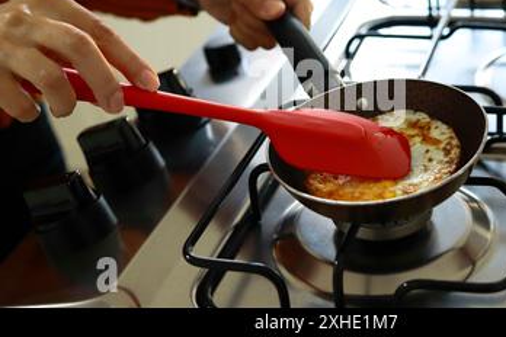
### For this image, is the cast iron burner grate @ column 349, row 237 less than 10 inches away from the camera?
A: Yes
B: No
B

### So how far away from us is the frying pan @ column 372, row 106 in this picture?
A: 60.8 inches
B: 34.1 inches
B

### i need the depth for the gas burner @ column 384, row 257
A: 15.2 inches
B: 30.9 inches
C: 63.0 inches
B

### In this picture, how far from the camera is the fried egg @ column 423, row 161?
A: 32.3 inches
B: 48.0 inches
A

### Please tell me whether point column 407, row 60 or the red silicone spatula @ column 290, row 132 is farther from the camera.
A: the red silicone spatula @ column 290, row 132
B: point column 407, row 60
B

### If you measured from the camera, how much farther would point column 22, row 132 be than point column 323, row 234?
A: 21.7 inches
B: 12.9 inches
B

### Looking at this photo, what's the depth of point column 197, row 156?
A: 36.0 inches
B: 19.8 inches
A

